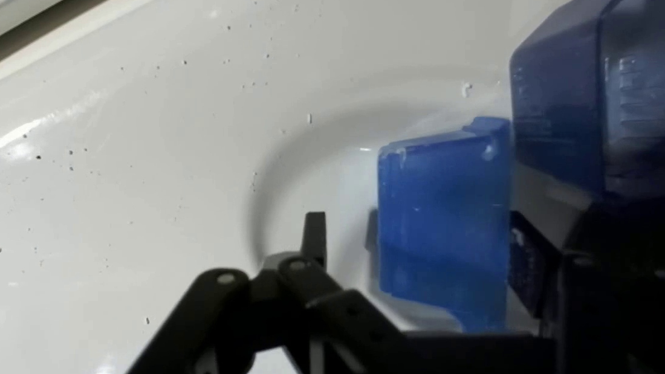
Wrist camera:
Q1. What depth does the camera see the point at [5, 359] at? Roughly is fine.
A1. 20 cm

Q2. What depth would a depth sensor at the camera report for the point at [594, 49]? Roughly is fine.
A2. 15 cm

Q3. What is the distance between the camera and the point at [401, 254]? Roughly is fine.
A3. 17 cm

